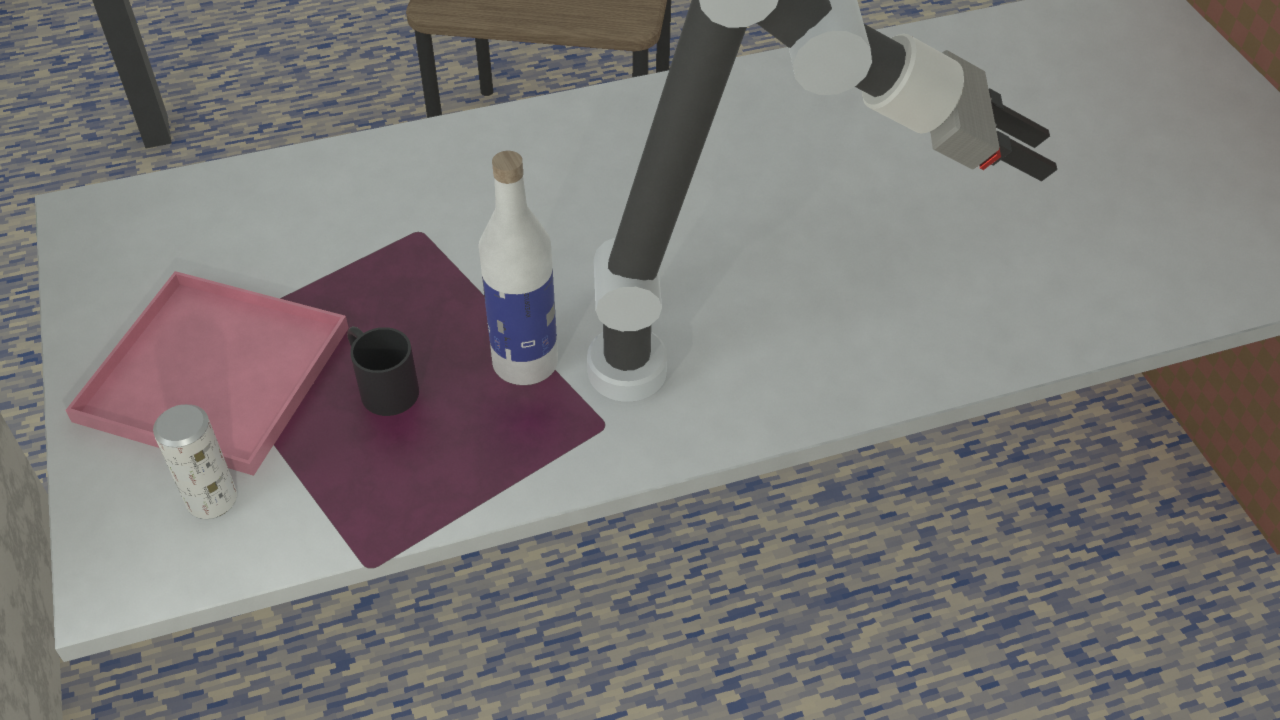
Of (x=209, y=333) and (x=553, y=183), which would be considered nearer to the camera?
(x=209, y=333)

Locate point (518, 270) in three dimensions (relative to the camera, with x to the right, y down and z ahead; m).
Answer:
(-0.125, -0.092, 1.362)

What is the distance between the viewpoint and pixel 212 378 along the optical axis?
150.1 centimetres

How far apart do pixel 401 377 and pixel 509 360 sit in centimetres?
12.1

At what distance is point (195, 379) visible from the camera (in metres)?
1.500

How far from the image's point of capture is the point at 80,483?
1410mm

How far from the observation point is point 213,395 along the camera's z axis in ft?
4.872

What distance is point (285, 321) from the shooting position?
1.559 metres

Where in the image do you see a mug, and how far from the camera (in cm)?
(387, 384), 143.1 cm

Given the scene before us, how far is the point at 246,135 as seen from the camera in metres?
2.752

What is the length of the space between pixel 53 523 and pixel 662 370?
66.4 cm

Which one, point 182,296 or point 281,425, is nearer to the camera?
point 281,425

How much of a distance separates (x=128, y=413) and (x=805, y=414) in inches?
29.68

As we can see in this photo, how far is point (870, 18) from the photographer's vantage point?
3.037 meters

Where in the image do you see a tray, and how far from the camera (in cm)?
[212,366], 151.3 cm

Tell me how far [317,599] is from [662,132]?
112.5 centimetres

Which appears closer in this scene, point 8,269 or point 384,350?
point 384,350

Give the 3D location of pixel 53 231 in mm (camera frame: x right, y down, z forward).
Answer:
(-737, -162, 1659)

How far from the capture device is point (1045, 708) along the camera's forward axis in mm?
1929
